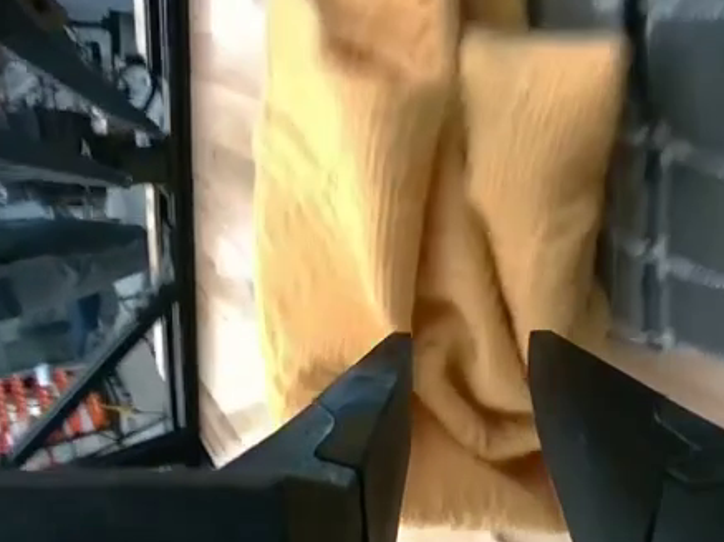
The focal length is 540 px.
fingertip plane to the grey checked cloth:
1.0 inches
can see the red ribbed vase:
No
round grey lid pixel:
Round grey lid not visible
yellow folds pixel:
[390, 183]
